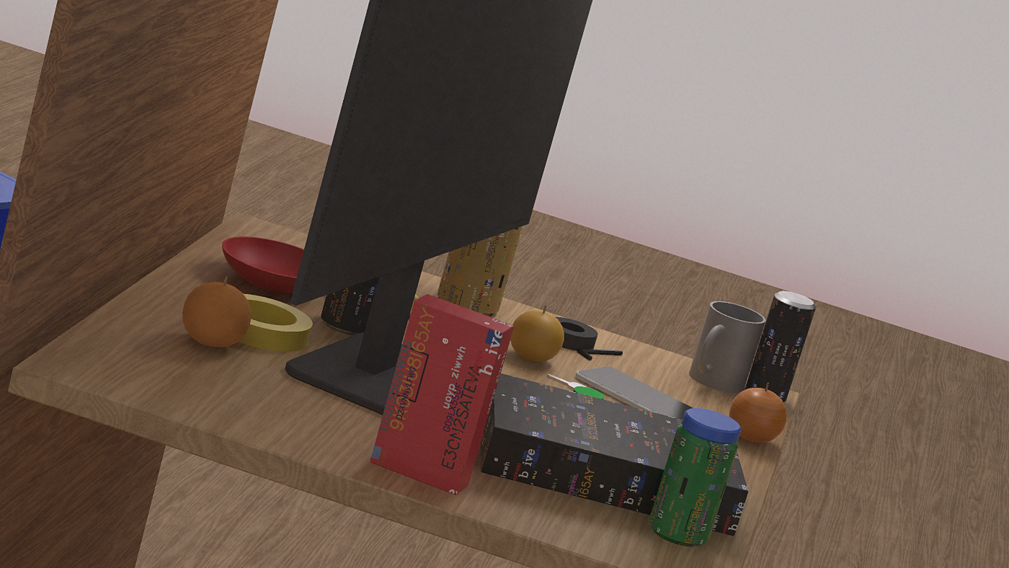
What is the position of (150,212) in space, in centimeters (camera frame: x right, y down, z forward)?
(-41.4, -8.4, 314.9)

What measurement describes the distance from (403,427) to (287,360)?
0.295 m

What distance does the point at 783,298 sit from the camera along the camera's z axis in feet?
10.814

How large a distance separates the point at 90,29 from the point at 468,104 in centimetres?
44.5

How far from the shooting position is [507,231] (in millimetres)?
3314

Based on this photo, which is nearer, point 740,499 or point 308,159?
point 740,499

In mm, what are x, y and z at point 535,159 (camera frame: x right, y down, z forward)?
(36, -147, 3191)

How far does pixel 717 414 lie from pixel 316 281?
437mm

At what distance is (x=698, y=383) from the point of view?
131.17 inches

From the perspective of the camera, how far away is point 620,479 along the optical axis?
2822 mm

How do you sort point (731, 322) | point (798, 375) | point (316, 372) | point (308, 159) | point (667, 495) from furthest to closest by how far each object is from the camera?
1. point (308, 159)
2. point (798, 375)
3. point (731, 322)
4. point (316, 372)
5. point (667, 495)

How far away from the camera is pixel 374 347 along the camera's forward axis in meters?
2.987

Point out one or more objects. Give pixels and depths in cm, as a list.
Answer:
- can (781, 343): 330.1 cm
- mug (726, 347): 331.1 cm

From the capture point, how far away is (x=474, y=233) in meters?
3.093

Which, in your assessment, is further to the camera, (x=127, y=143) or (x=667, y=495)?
(x=127, y=143)

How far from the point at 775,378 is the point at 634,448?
0.498m

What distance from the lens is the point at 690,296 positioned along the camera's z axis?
24.017 ft

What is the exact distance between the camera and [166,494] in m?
5.001
